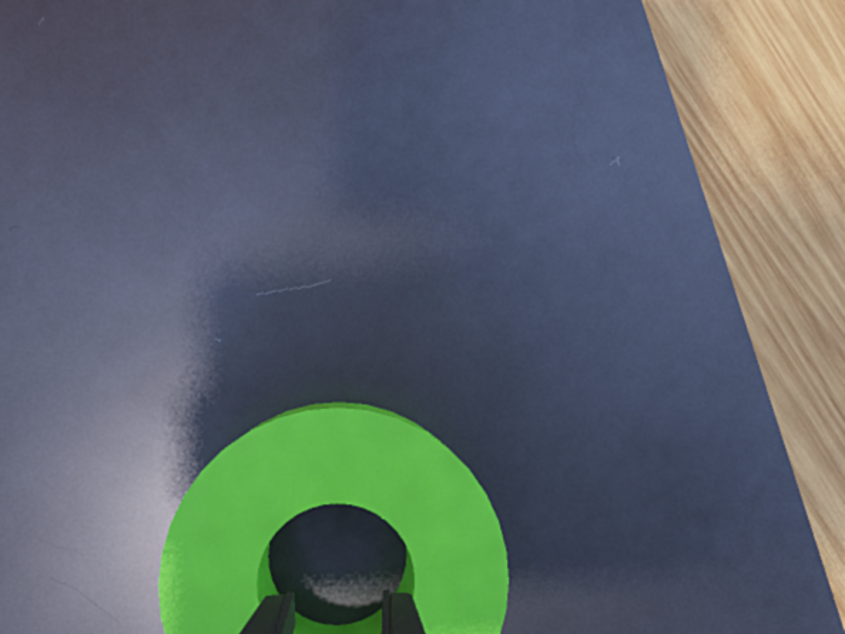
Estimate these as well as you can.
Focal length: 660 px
- fingertip distance (the roll of tape at column 329, row 472): 3 cm
- claw alignment to pixel column 123, row 220: 5 cm to the left, 6 cm up
- hand lateral shift for pixel column 218, row 553: 3 cm to the left
- pixel column 362, row 543 distance along gripper axis: 5 cm
- forward fingertip travel left to pixel column 123, row 220: 5 cm
